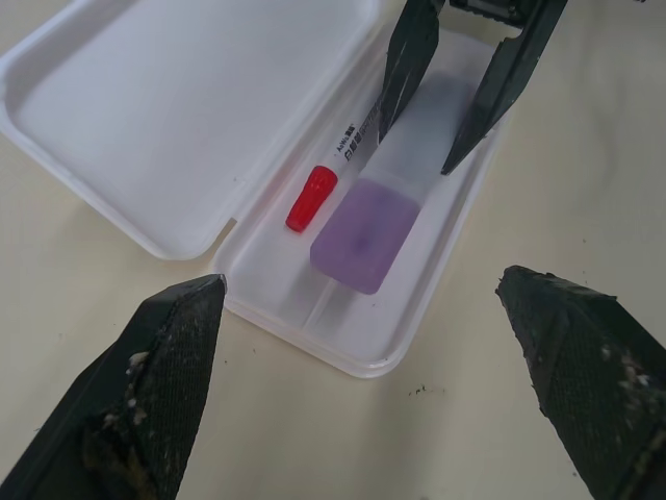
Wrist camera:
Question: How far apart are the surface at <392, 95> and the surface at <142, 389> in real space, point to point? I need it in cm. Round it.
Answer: Approximately 15 cm.

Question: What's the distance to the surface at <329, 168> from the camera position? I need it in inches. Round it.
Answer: The surface at <329, 168> sits about 9 in away.

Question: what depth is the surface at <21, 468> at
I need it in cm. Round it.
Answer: The surface at <21, 468> sits about 5 cm away.

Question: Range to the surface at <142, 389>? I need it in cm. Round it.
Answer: Roughly 6 cm from the viewpoint.

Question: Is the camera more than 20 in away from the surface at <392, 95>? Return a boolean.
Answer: False

